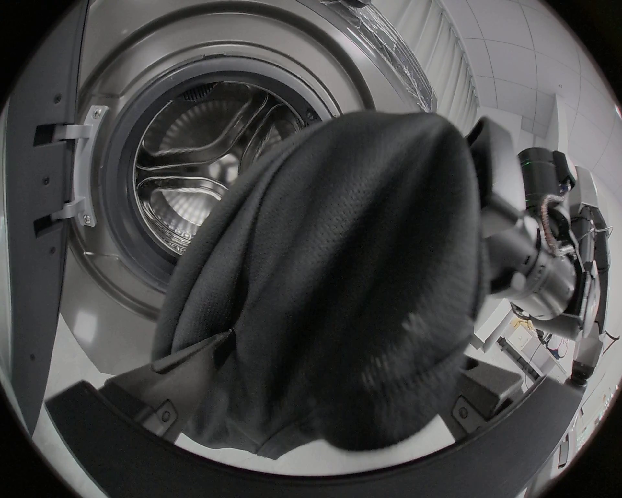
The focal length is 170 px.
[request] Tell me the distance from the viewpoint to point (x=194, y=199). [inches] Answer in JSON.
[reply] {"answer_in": 15.4}
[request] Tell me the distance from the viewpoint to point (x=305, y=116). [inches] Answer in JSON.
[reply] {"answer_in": 7.8}
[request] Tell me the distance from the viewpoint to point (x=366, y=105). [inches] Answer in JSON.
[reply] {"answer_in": 7.6}
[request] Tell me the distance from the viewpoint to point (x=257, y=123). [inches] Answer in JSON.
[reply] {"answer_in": 14.4}
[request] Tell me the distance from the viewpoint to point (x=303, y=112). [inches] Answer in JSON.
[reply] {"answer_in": 7.6}
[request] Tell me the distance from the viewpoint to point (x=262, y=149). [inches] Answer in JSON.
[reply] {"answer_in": 16.1}
